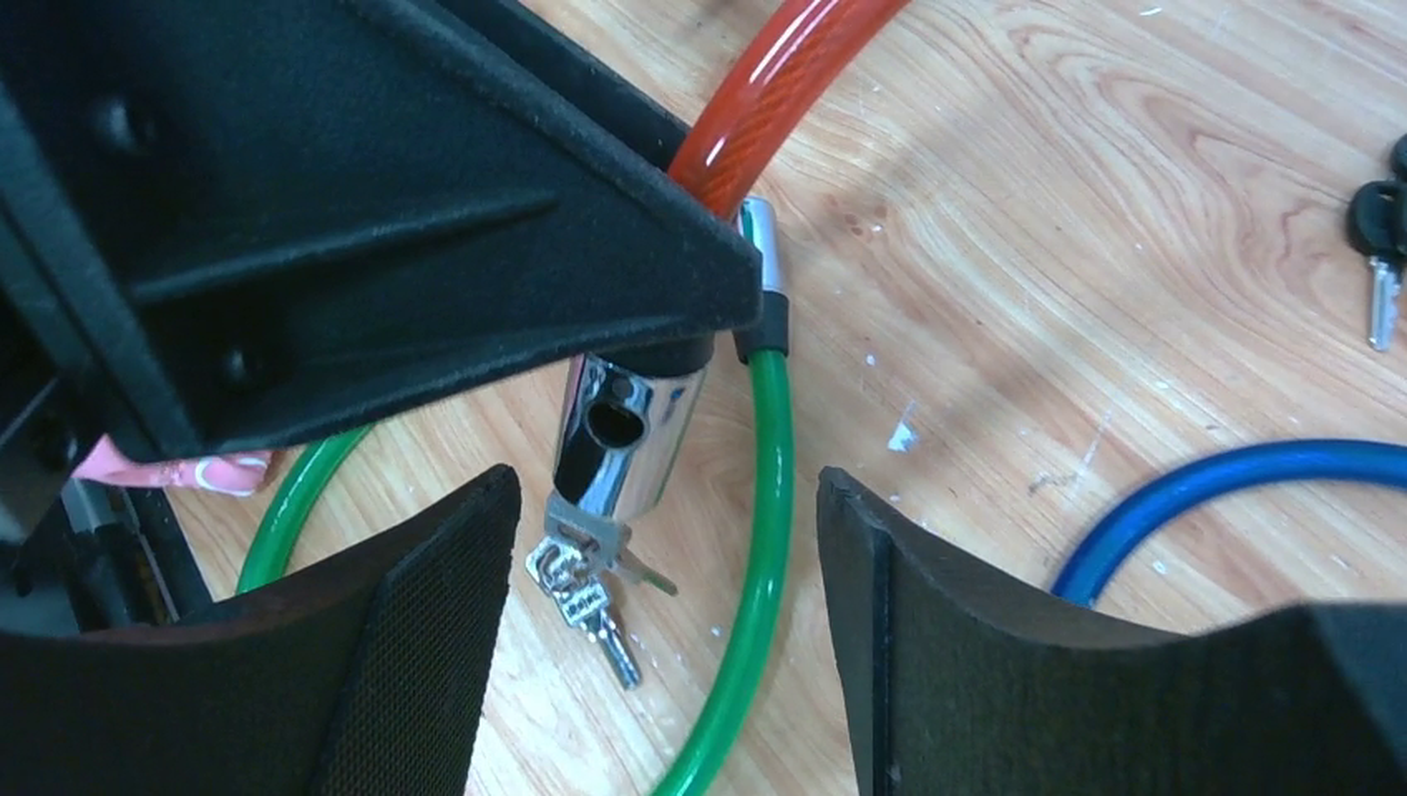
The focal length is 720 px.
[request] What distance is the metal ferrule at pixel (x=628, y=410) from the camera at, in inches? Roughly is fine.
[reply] ~5 in
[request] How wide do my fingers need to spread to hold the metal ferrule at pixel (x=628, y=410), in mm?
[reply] ~22 mm
